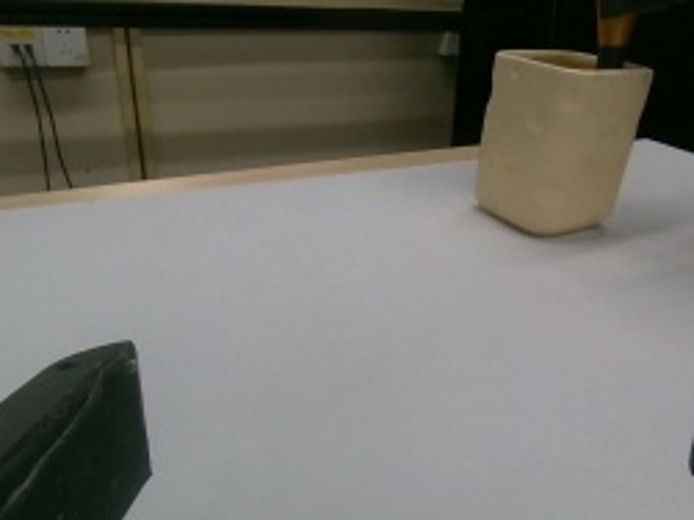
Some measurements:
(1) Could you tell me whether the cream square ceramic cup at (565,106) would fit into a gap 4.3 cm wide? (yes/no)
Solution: No
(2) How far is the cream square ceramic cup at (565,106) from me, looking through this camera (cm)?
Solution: 36.2
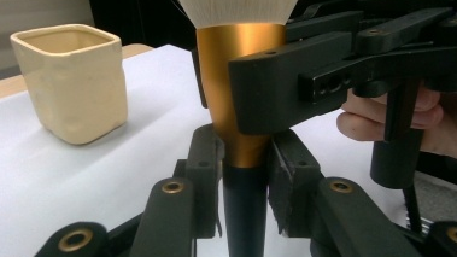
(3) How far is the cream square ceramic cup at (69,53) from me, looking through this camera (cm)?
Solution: 23.4
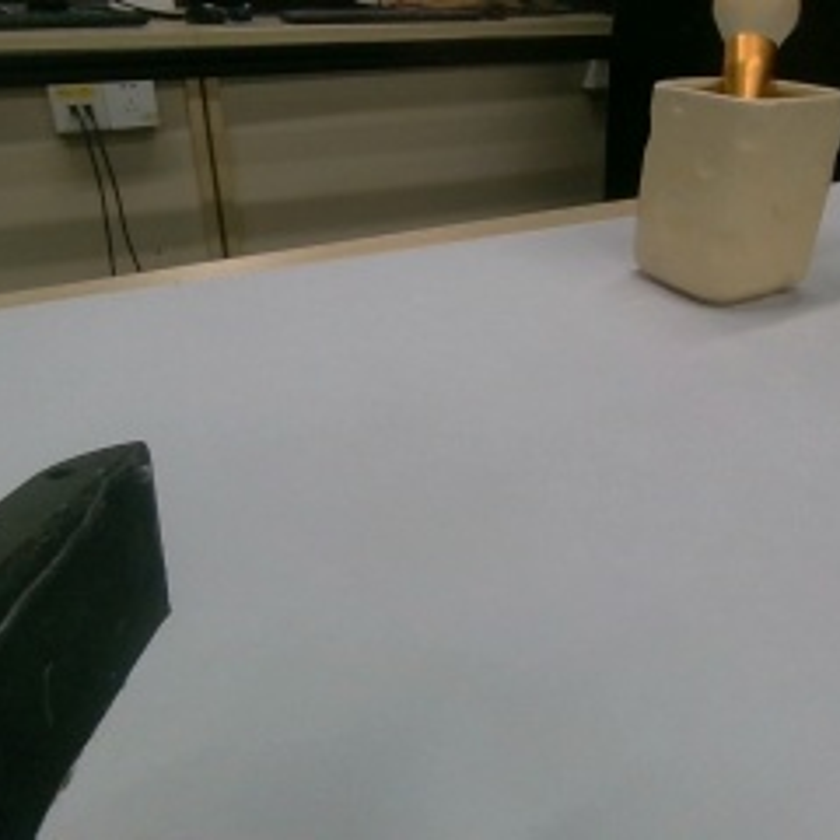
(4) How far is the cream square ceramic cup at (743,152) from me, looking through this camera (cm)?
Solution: 37.7
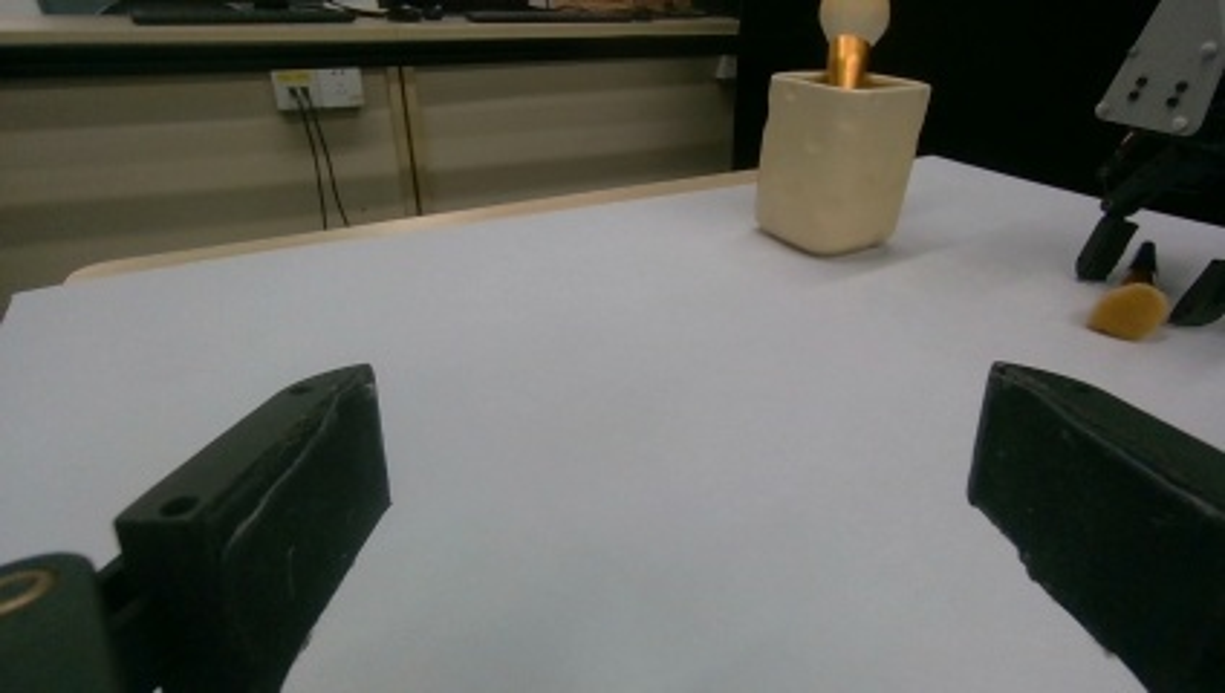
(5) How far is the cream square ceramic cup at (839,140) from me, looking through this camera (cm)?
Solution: 38.4
